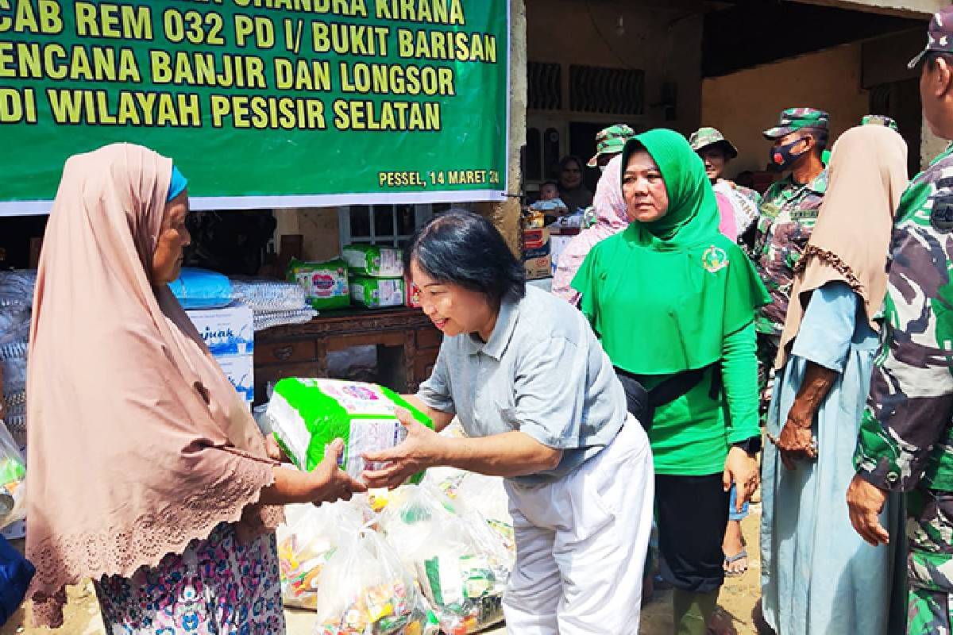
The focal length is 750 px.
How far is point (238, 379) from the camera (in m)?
4.250
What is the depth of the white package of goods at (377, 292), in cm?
502.3
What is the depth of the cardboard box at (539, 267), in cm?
567.6
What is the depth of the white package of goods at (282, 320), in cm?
455.9
